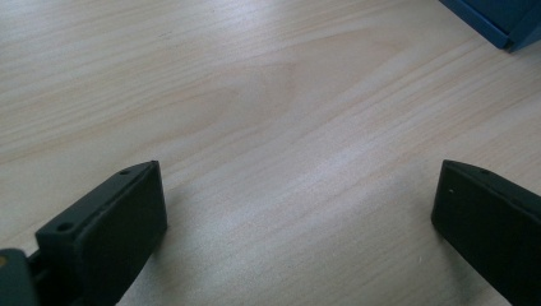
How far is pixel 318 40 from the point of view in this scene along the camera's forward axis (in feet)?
0.459

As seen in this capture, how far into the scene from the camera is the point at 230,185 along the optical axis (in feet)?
0.342

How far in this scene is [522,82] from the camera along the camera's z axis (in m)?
0.126

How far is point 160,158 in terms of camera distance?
0.110m

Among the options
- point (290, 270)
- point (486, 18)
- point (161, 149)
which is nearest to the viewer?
point (290, 270)

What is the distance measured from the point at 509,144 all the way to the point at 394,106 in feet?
0.155

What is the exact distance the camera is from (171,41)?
0.139 metres

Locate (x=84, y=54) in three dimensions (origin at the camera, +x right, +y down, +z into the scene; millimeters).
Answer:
(-92, -49, 136)

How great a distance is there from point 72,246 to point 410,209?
10.1 centimetres

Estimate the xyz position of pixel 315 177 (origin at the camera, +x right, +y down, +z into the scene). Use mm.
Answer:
(17, 9, 106)

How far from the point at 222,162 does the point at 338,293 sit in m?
0.061

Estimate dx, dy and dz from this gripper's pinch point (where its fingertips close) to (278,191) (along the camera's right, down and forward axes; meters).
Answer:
(-0.007, 0.007, -0.010)

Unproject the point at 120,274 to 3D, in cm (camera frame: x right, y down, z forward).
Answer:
(-3.5, 2.9, 6.5)

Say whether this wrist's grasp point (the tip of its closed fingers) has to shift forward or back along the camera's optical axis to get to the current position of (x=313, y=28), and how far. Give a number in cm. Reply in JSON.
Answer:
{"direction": "forward", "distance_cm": 3.0}

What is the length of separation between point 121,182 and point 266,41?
0.329 feet

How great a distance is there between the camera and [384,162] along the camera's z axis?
10.9cm

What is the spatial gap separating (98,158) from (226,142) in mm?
51

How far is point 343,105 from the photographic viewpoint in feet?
0.398

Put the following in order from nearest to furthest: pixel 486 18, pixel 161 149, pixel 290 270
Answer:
pixel 290 270, pixel 161 149, pixel 486 18

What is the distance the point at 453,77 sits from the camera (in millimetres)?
128

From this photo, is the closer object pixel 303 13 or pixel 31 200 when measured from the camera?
pixel 31 200

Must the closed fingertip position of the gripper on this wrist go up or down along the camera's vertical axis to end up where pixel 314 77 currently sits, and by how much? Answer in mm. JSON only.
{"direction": "up", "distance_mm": 43}

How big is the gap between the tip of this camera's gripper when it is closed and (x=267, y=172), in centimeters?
1.3

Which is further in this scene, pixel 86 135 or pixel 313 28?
pixel 313 28

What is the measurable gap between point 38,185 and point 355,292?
0.396 ft

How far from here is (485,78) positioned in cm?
12.7

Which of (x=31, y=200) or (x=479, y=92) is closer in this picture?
(x=31, y=200)
